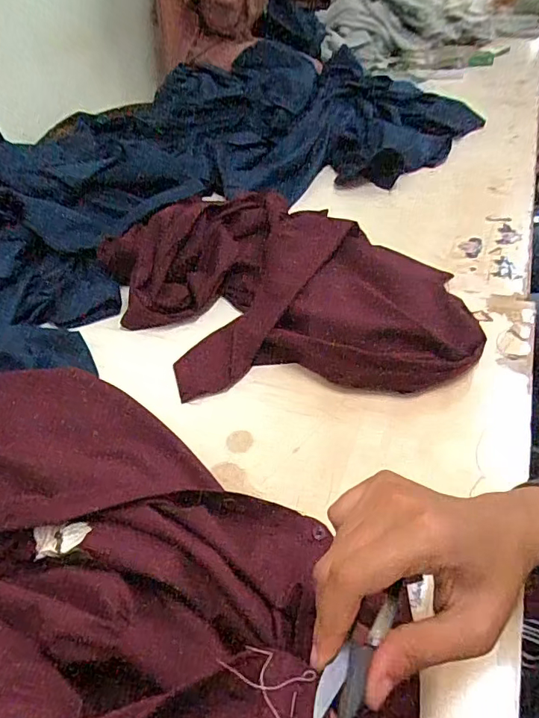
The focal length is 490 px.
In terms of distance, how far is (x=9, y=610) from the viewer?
306 mm

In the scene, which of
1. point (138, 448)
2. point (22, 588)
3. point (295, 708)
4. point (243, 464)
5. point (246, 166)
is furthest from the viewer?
point (246, 166)

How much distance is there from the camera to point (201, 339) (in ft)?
2.05

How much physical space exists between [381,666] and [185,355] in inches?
17.27

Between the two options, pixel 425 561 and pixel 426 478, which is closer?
pixel 425 561

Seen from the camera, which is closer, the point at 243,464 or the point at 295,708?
the point at 295,708

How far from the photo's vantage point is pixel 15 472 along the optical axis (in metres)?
0.38

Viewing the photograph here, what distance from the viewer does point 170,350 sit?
0.62 metres

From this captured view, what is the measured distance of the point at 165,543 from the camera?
1.167 feet

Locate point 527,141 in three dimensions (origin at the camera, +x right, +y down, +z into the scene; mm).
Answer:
(554, -467, 1056)

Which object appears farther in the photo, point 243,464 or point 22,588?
point 243,464

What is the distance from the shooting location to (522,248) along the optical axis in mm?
747

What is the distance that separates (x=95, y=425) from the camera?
0.45 meters

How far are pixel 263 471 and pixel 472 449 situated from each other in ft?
0.66

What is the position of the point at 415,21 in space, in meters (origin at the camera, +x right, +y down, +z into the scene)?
(0.572, -1.324, 1.928)

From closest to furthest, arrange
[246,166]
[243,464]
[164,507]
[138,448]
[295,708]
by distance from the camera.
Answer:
[295,708] → [164,507] → [138,448] → [243,464] → [246,166]

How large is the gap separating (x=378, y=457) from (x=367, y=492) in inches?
8.27

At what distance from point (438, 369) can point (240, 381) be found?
0.715 ft

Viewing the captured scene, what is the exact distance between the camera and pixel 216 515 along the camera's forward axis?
0.39 meters

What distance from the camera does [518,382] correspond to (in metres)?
0.53

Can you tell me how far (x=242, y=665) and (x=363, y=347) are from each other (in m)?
0.35

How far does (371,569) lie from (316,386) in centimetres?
34.3

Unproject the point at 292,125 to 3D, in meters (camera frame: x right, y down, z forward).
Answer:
(0.045, -0.464, 0.975)
